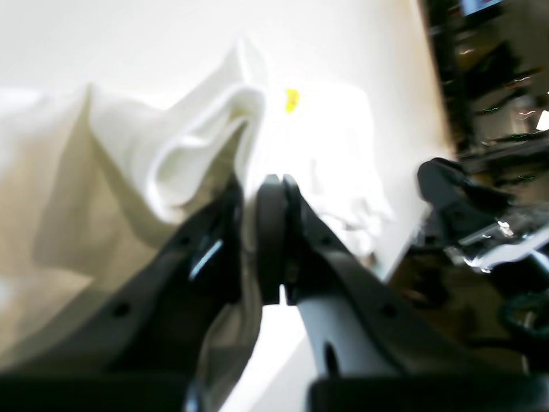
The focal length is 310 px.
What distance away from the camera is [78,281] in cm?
13.4

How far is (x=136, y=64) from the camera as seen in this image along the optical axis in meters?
0.19

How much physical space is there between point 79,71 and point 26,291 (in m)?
0.11

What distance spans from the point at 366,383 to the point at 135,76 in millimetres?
202

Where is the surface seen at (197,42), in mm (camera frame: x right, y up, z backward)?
(-58, 121, -228)

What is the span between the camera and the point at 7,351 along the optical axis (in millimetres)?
114

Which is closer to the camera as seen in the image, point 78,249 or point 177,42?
point 78,249

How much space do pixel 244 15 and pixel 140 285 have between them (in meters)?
0.28

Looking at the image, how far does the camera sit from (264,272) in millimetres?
99

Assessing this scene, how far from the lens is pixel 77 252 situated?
135 millimetres

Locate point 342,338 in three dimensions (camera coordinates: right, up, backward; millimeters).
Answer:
(15, -30, -71)

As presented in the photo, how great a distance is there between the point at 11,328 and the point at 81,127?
0.09 meters

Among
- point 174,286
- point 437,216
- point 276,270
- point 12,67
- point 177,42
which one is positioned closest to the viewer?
point 174,286

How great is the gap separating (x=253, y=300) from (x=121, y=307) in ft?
0.16

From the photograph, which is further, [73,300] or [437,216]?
[437,216]

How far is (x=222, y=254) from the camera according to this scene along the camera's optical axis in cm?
8.8

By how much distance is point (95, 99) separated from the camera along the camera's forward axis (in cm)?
15.6

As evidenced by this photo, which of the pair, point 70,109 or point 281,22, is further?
point 281,22

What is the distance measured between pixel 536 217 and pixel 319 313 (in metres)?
0.29

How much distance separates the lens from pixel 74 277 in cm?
13.4

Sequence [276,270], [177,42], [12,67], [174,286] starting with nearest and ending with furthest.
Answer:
1. [174,286]
2. [276,270]
3. [12,67]
4. [177,42]

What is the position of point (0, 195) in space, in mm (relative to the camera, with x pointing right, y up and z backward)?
(-115, 4, -124)

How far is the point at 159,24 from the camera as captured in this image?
8.14 inches
